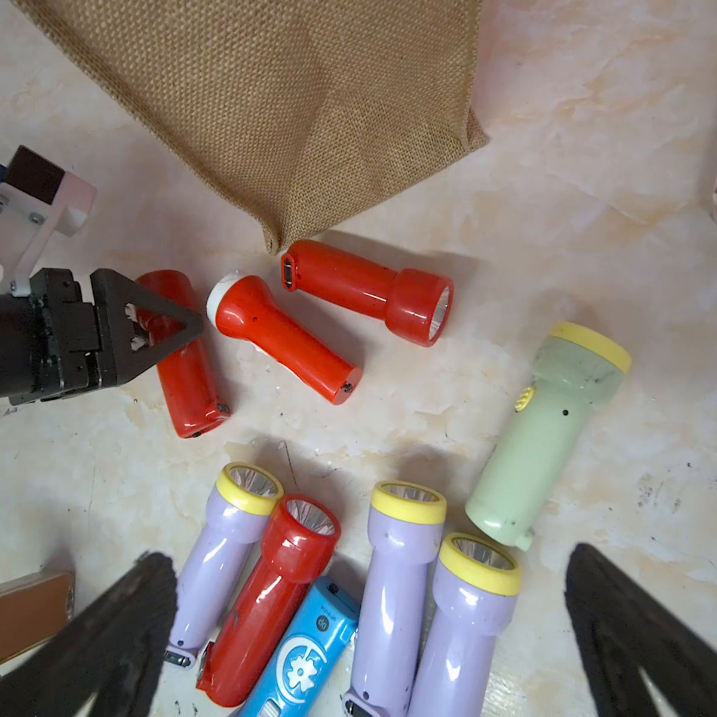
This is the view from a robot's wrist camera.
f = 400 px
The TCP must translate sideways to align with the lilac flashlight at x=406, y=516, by 0.019 m right.
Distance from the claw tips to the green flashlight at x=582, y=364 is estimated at 0.176 m.
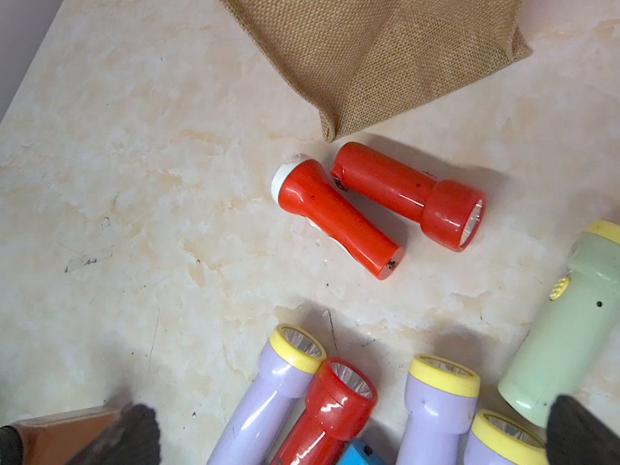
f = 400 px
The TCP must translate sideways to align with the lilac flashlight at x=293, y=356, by 0.044 m left.
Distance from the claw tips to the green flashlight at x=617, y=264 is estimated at 0.212 m.
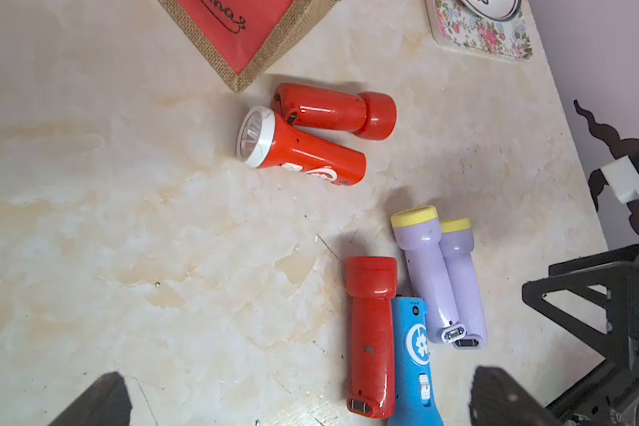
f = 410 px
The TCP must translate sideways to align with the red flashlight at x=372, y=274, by 0.065 m right.
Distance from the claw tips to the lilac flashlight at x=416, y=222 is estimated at 0.322 m.
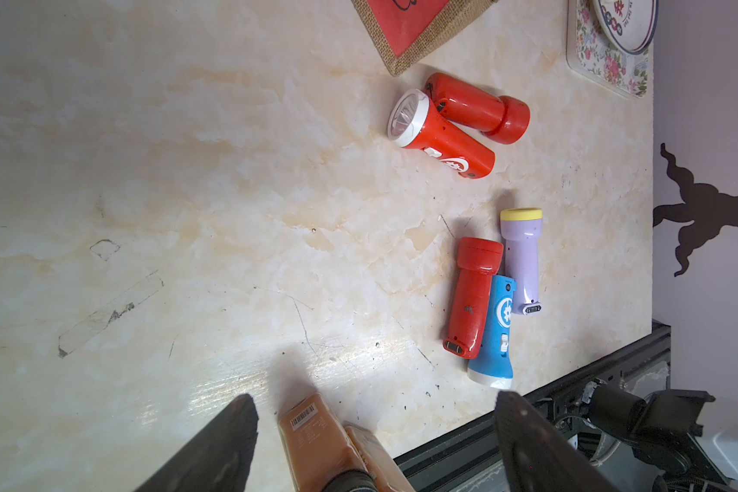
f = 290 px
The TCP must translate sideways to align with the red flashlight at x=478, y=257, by 0.110 m right.
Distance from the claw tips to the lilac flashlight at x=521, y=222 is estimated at 0.304 m.
